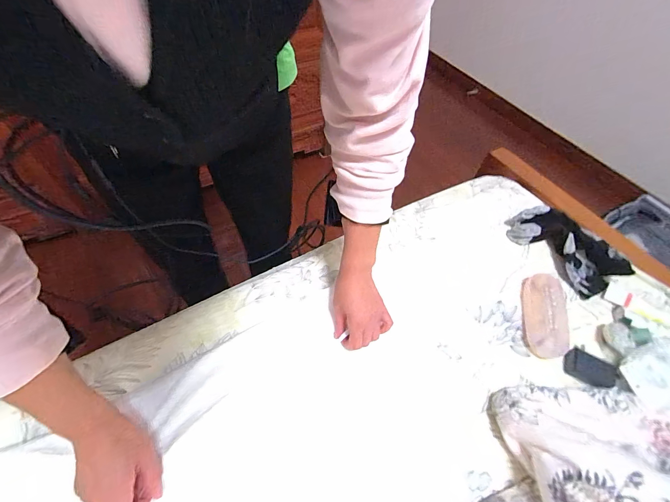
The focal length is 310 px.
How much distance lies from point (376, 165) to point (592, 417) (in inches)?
18.77

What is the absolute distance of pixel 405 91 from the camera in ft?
0.992

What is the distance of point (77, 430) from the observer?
12.77 inches

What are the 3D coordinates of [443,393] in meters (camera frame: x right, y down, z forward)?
(0.170, 0.223, 0.489)

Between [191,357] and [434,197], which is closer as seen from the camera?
[191,357]

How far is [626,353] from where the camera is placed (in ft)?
1.686

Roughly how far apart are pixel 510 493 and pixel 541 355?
0.733ft

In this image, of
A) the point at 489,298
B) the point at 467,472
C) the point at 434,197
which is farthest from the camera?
the point at 434,197

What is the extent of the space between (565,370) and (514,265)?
20.4 cm

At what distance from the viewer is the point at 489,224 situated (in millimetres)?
715

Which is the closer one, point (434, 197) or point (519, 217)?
point (519, 217)

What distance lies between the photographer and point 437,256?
62.6 cm

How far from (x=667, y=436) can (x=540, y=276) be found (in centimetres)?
28.5

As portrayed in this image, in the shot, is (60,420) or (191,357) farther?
(191,357)

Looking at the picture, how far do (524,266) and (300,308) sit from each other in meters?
0.456

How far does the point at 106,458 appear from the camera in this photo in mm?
330

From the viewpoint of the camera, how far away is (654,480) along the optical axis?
1.174ft

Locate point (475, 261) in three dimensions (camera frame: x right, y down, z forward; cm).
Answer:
(29.0, 2.2, 64.2)

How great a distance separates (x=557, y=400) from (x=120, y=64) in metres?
0.629

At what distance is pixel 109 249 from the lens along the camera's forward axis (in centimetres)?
58.5

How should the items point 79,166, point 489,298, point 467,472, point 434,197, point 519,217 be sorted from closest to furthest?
point 79,166 → point 467,472 → point 489,298 → point 519,217 → point 434,197

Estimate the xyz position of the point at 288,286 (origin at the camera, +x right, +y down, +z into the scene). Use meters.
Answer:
(-0.083, 0.063, 0.554)

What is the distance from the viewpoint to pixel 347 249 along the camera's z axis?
1.511 feet
